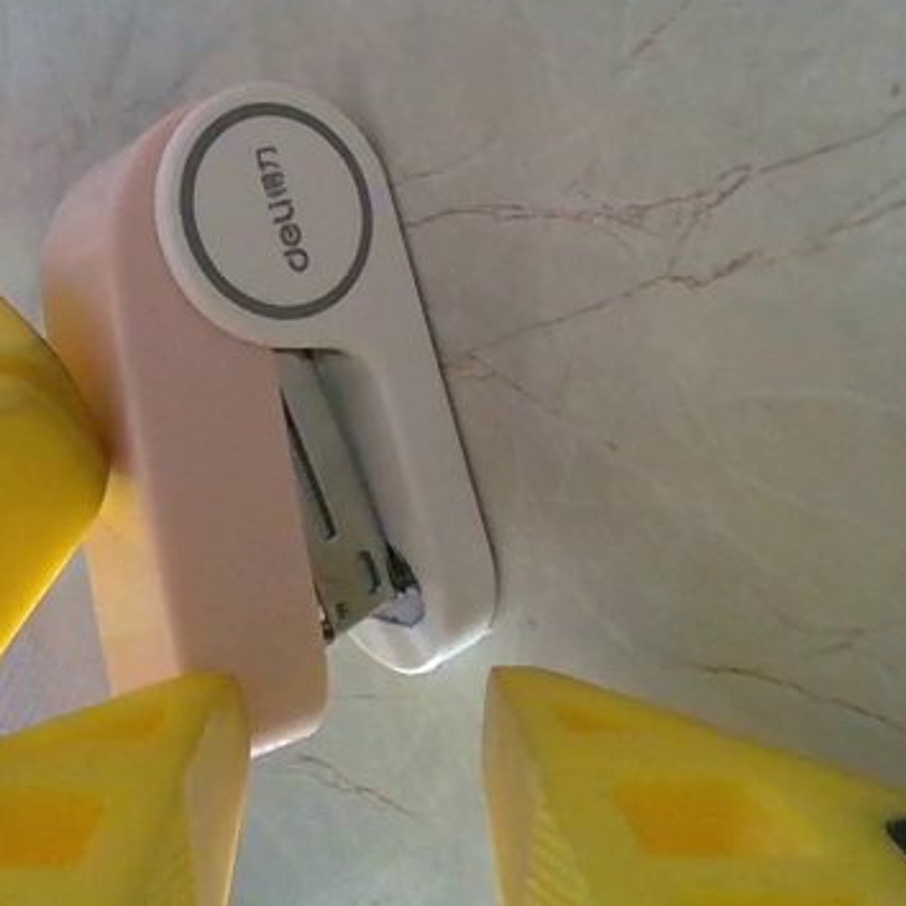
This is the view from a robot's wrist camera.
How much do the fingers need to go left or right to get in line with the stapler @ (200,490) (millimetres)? Left 14 millimetres.
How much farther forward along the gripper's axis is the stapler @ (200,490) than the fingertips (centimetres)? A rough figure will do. Around 1 centimetre.
